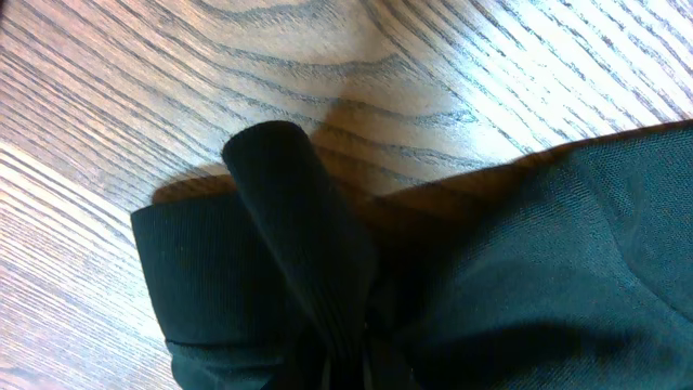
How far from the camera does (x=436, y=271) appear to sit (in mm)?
141

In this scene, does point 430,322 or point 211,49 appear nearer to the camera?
point 211,49

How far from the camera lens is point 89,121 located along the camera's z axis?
0.459ft

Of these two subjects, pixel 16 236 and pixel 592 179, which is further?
pixel 16 236

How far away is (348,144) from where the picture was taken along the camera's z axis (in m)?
0.132

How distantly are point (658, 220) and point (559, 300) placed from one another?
0.046m

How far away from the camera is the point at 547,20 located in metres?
0.107

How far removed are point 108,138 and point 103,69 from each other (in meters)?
0.027

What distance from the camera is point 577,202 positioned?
0.122 meters

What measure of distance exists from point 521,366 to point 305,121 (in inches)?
5.27

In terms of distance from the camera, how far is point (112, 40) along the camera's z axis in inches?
4.89

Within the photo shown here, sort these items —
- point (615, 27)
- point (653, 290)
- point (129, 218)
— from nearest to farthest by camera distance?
point (615, 27)
point (653, 290)
point (129, 218)

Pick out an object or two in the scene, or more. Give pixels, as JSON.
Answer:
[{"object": "black cloth", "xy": [324, 293]}]

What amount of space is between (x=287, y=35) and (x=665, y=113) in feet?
0.420

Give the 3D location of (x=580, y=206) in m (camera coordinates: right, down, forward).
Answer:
(0.082, 0.004, 0.122)

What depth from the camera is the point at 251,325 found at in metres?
0.148

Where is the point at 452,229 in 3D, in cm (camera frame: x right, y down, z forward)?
(4.2, 1.3, 14.3)

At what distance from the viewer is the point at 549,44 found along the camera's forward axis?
4.33 inches
